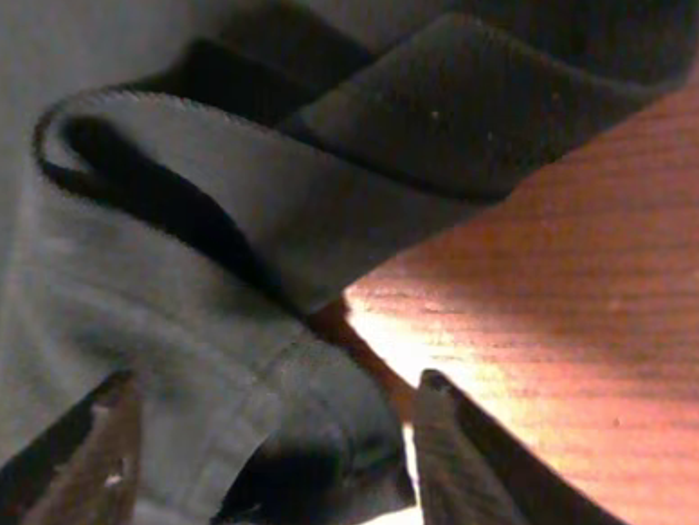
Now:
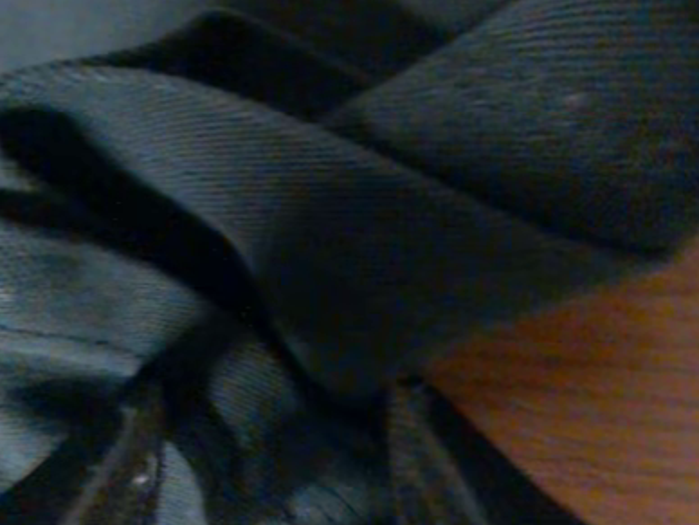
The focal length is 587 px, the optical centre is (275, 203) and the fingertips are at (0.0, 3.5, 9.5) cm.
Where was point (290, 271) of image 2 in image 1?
[262, 227]
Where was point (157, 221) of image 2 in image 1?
[172, 195]
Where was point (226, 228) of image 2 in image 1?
[218, 198]
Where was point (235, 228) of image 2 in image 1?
[224, 198]
